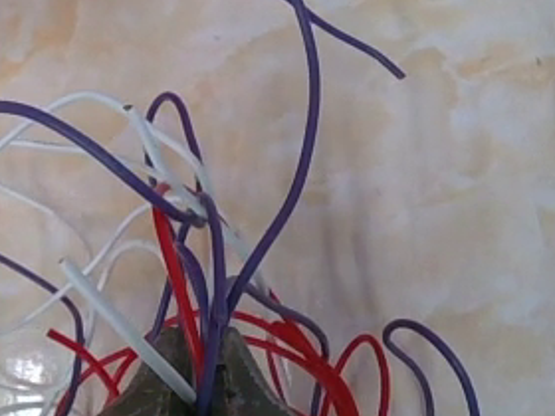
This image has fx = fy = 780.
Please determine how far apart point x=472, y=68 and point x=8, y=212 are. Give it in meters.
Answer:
0.139 m
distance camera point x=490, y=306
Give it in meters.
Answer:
0.194 m
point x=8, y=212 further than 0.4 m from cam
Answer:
nope
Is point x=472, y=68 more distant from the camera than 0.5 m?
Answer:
nope
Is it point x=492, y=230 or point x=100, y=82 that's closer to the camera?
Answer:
point x=492, y=230
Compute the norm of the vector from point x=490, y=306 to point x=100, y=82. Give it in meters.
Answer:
0.128 m
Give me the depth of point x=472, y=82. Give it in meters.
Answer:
0.206 m
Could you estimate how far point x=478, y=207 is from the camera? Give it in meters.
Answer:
0.199 m
